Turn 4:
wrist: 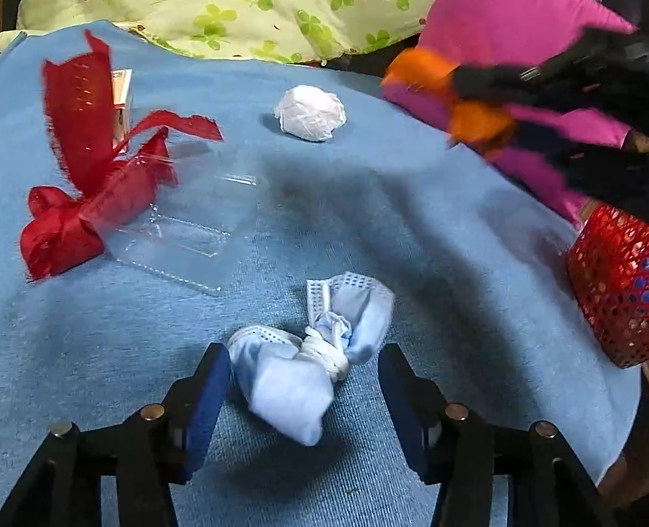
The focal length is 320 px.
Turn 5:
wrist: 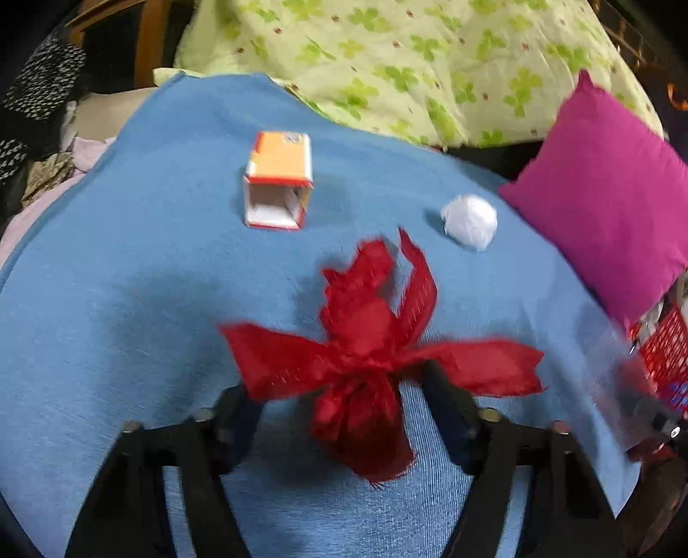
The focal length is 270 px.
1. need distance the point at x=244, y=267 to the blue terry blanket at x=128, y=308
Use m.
0.087 m
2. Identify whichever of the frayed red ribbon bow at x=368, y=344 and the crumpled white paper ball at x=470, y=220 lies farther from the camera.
the crumpled white paper ball
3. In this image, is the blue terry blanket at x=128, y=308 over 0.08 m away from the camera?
yes
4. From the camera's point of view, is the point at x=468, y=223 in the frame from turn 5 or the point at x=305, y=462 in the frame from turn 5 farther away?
the point at x=468, y=223 in the frame from turn 5
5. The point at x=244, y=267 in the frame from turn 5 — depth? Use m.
0.172 m
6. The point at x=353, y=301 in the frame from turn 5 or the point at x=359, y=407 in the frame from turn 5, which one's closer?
the point at x=359, y=407 in the frame from turn 5
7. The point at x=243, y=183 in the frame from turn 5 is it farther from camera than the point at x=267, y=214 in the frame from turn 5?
yes
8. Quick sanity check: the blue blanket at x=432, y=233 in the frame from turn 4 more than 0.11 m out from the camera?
yes
